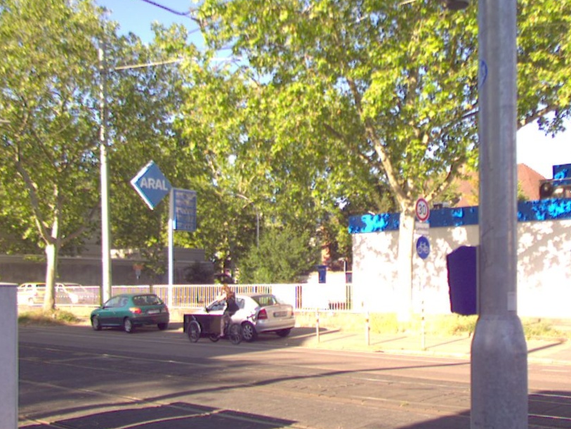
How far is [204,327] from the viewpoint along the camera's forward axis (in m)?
20.2

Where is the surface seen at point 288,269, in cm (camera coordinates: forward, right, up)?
(3178, 17, -247)

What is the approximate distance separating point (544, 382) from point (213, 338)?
11824 millimetres

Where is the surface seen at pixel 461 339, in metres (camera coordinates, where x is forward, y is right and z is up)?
(19.20, 4.92, -3.38)

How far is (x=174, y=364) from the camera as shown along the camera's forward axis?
12.8m

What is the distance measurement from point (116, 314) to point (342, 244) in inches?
1381

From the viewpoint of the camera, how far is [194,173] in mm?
33187

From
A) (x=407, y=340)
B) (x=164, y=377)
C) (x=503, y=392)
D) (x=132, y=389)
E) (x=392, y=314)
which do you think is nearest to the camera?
(x=503, y=392)

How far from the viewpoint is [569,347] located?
1642cm

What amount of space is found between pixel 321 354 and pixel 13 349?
12060 millimetres

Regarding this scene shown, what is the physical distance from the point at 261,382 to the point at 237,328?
959cm

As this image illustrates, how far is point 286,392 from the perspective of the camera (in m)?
9.10

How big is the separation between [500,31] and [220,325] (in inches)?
733

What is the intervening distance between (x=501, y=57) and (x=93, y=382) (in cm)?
961

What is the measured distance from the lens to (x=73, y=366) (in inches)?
510

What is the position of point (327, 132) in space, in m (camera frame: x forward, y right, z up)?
(22.98, 1.40, 2.53)

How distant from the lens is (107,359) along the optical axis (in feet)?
45.9

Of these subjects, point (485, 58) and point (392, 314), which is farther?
point (392, 314)

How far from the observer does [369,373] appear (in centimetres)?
1131

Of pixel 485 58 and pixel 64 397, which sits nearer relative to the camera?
pixel 485 58

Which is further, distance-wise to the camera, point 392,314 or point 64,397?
point 392,314

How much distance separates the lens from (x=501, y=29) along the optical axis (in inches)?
73.7

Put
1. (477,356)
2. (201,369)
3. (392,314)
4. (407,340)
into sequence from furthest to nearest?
(392,314) > (407,340) > (477,356) > (201,369)
